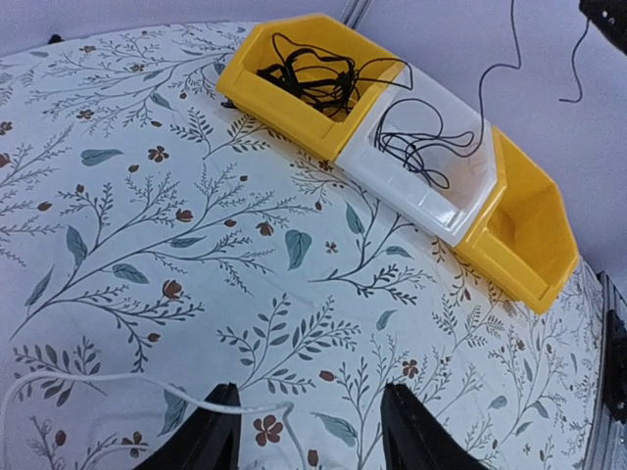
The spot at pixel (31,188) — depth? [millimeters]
169 mm

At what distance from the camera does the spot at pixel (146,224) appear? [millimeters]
193 mm

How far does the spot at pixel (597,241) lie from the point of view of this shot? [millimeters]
458 mm

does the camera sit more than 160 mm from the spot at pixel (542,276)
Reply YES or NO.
YES

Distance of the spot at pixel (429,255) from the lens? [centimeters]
27.9 cm

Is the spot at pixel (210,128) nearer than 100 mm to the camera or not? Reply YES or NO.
NO

